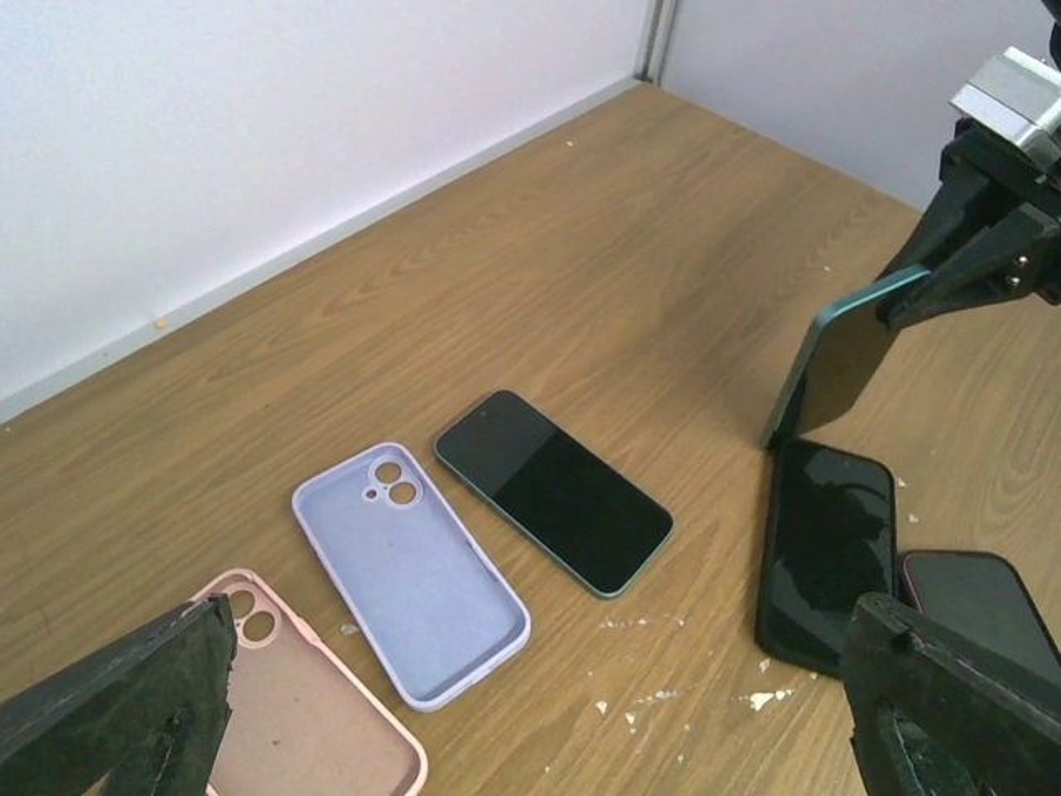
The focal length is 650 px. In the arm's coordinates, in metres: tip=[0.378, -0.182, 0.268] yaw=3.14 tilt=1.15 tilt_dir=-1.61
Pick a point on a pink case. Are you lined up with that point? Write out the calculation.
Pink case: at (310, 730)
Going straight down, the gripper lands: below the picture
Offset right in the picture ≈ -0.086 m
Offset up in the picture ≈ 0.045 m
Picture right, in the arm's axes = (cos(yaw), sin(yaw)) = (cos(3.14), sin(3.14)) = (-1.000, 0.002)
Picture up, in the arm's axes = (-sin(yaw), cos(yaw)) = (-0.002, -1.000)
Move = offset right × picture right + offset up × picture up = -0.086 × (-1.000, 0.002) + 0.045 × (-0.002, -1.000) = (0.086, -0.045) m
Target = tip + move = (0.378, -0.182) + (0.086, -0.045) = (0.464, -0.227) m
Distance to move = √(0.086² + (-0.045)²) = 0.097 m
Lined up (within 0.02 m)? 0.097 ≥ 0.02, so no
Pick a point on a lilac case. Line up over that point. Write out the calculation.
Lilac case: at (440, 617)
Going straight down, the gripper lands: below the picture
Offset right in the picture ≈ -0.029 m
Offset up in the picture ≈ 0.101 m
Picture right, in the arm's axes = (cos(yaw), sin(yaw)) = (cos(3.14), sin(3.14)) = (-1.000, 0.002)
Picture up, in the arm's axes = (-sin(yaw), cos(yaw)) = (-0.002, -1.000)
Move = offset right × picture right + offset up × picture up = -0.029 × (-1.000, 0.002) + 0.101 × (-0.002, -1.000) = (0.029, -0.101) m
Target = tip + move = (0.378, -0.182) + (0.029, -0.101) = (0.407, -0.283) m
Distance to move = √(0.029² + (-0.101)²) = 0.105 m
Lined up before moving (within 0.02 m)? 0.105 ≥ 0.02, so no
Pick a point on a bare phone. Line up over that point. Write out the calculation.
Bare phone: at (973, 592)
Going straight down, the gripper lands: below the picture
Offset right in the picture ≈ 0.278 m
Offset up in the picture ≈ 0.120 m
Picture right, in the arm's axes = (cos(yaw), sin(yaw)) = (cos(3.14), sin(3.14)) = (-1.000, 0.002)
Picture up, in the arm's axes = (-sin(yaw), cos(yaw)) = (-0.002, -1.000)
Move = offset right × picture right + offset up × picture up = 0.278 × (-1.000, 0.002) + 0.120 × (-0.002, -1.000) = (-0.278, -0.119) m
Target = tip + move = (0.378, -0.182) + (-0.278, -0.119) = (0.100, -0.301) m
Distance to move = √((-0.278)² + (-0.119)²) = 0.302 m
Lined up before moving (within 0.02 m)? 0.302 ≥ 0.02, so no
